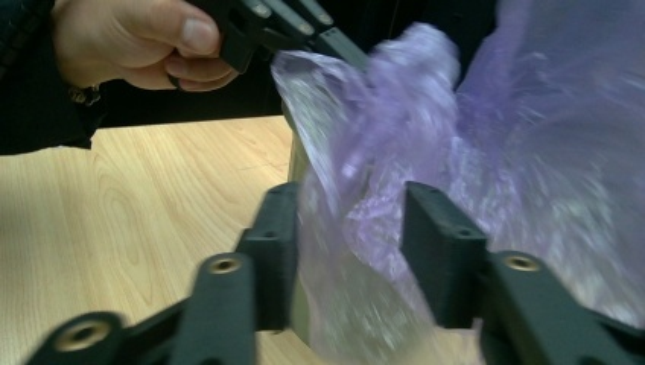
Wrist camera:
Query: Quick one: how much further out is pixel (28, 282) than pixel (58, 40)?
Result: ~71 millimeters.
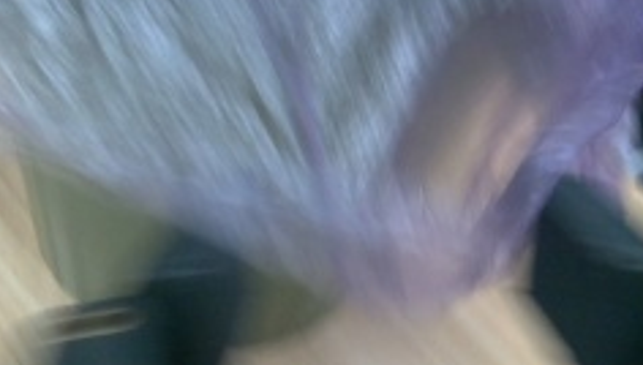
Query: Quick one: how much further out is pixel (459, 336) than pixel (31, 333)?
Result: ~58 millimeters.
